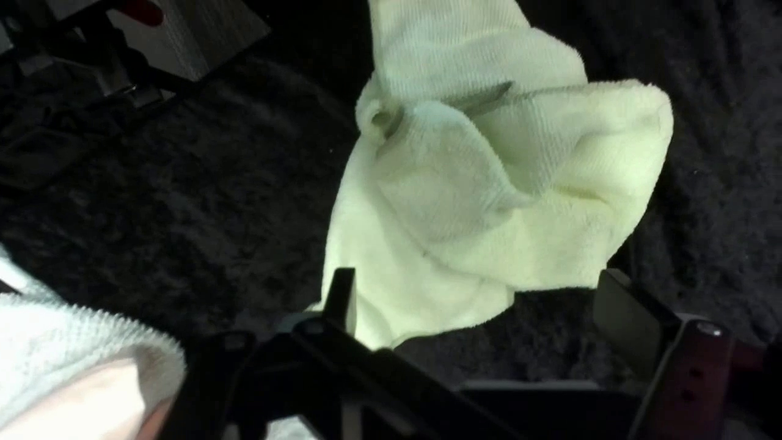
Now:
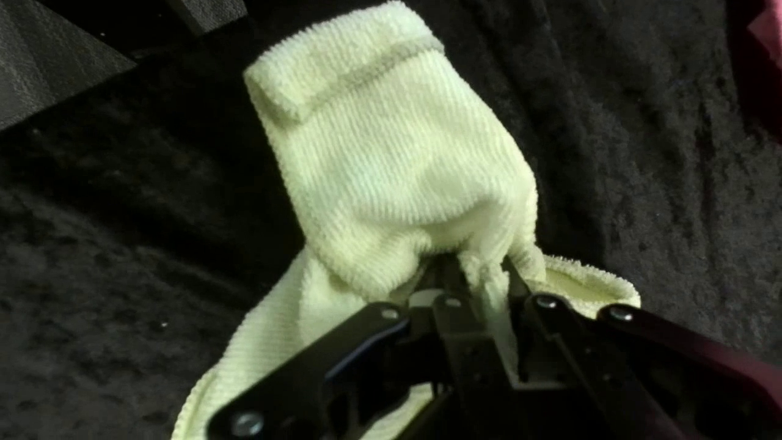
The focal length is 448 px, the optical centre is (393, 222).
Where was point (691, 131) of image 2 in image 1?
[715, 0]
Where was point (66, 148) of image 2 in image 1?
[287, 48]
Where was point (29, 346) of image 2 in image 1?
[269, 166]
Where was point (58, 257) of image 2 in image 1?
[283, 113]
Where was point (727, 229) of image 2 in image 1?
[754, 79]
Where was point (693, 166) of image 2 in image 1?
[718, 28]
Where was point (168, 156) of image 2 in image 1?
[341, 48]
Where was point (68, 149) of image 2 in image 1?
[288, 48]
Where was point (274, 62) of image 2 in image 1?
out of view
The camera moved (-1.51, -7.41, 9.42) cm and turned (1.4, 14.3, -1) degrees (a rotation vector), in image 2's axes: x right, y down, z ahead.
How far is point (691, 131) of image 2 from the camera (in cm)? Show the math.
Same point in image 1: (715, 0)
Lens distortion: small
Without the rotation = (715, 0) rotated by (-1.4, -14.3, 1) degrees = (569, 45)
Parallax in x = 569 - 691 = -122 px
Pixels from centre = 569 - 393 = 176 px
Depth = (focal length · move right - pixels from centre · move ahead) / parallax = (448 · (-1.51) - 176 · 9.42) / (-122) = (-676.48 - 1657.92) / (-122) = -2334.4 / (-122) = 19.1 cm
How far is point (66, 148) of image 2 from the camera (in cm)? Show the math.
Same point in image 1: (287, 48)
Lens distortion: small
Without the rotation = (287, 48) rotated by (-1.4, -14.3, 1) degrees = (164, 41)
Parallax in y = 41 - 148 = -107 px
Pixels from centre = 41 - 222 = -181 px
Depth = (focal length · move down - pixels from centre · move ahead) / parallax = (448 · (-7.41) - (-181) · 9.42) / (-107) = (-3319.68 - (-1705.02)) / (-107) = -1614.66 / (-107) = 15.1 cm
